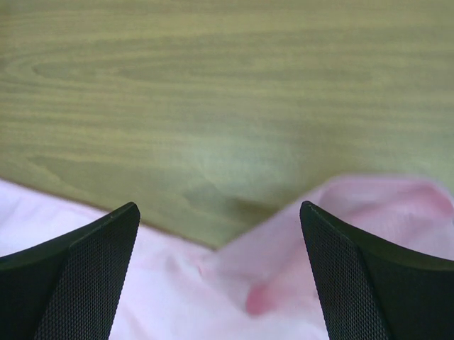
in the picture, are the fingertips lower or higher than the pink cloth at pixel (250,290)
higher

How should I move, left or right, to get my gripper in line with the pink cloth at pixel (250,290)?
right

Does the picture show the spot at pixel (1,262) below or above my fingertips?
below

